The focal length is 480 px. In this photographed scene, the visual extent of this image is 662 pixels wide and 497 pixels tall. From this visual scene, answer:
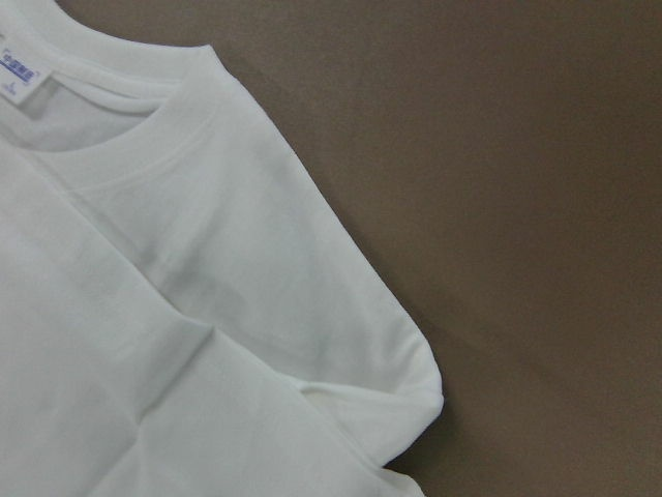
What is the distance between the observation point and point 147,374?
0.718ft

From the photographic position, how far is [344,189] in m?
0.21

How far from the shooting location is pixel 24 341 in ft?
0.75

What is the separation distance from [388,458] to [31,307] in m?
0.18

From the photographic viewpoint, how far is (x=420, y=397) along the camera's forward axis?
20.2cm

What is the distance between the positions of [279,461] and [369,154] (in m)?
0.14

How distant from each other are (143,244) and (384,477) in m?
0.15

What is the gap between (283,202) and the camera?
0.712ft

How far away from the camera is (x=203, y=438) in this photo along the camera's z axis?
21.3 centimetres

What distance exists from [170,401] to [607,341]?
19.0cm

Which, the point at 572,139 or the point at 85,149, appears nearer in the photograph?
the point at 572,139

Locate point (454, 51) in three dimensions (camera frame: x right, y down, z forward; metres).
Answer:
(0.055, -0.087, 0.214)

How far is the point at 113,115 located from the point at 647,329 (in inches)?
10.08

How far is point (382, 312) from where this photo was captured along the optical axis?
208mm

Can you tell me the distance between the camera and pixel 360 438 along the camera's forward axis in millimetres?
205

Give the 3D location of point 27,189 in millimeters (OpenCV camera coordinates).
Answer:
(-149, -28, 234)

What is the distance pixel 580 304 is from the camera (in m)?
0.20

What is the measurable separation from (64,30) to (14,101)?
44 millimetres

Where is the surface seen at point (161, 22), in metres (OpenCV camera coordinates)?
(-0.083, -0.110, 0.234)

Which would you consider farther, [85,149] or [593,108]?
[85,149]

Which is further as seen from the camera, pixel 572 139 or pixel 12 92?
pixel 12 92
